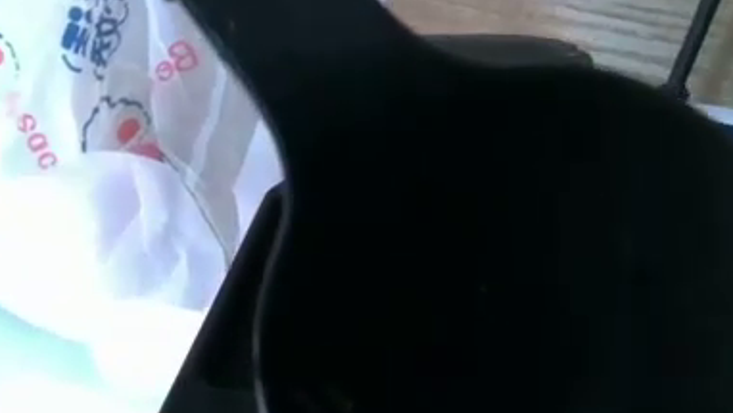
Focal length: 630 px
which is deeper the spot at pixel [23, 4] or the spot at pixel [25, 210]
The spot at pixel [23, 4]
which is deeper the spot at pixel [39, 139] or the spot at pixel [244, 116]
The spot at pixel [39, 139]
What distance is the spot at pixel [219, 133] from the camera at?
Approximately 325 mm
